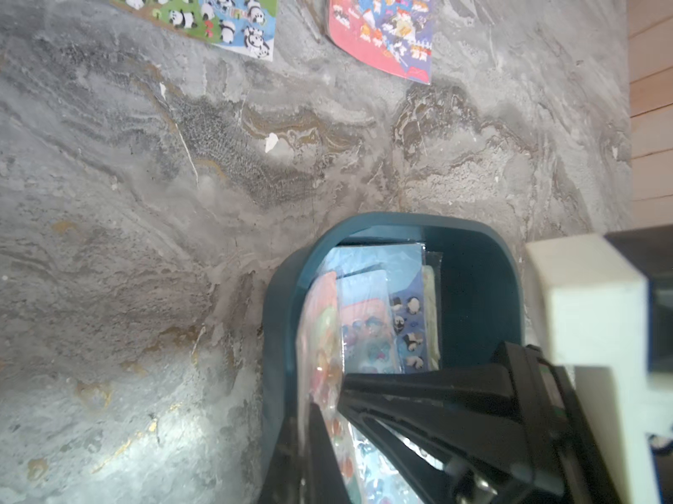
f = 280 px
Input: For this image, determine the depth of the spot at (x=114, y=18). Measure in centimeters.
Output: Estimated at 12.8 centimeters.
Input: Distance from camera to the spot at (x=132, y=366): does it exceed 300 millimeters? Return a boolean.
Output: False
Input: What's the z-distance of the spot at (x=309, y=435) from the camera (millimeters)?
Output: I'd say 77 millimeters.
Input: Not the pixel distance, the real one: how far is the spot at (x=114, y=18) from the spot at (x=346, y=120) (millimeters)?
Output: Best guess: 139 millimeters.
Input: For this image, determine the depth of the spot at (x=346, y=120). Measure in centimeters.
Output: I'd say 20.3 centimeters.
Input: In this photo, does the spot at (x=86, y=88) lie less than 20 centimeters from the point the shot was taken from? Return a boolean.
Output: True
